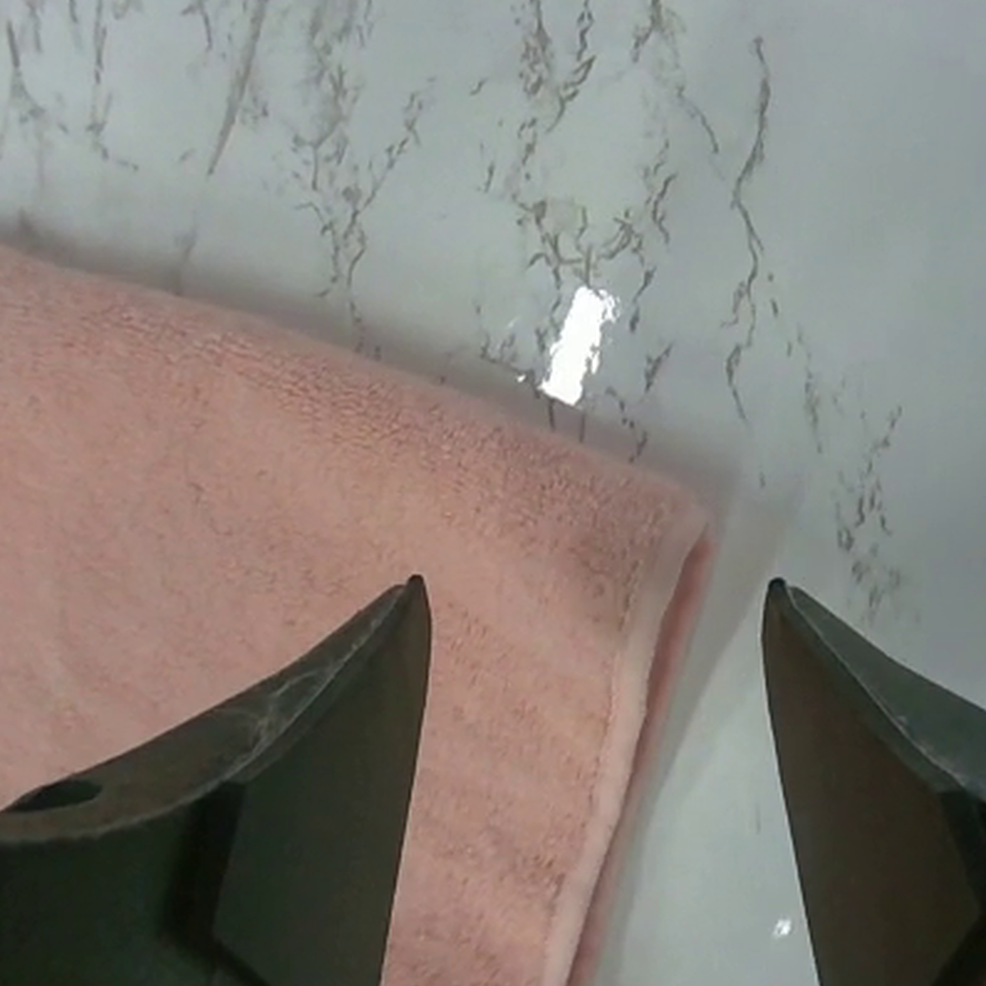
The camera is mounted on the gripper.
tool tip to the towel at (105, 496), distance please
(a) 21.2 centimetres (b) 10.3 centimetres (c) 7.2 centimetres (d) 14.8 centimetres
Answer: (d) 14.8 centimetres
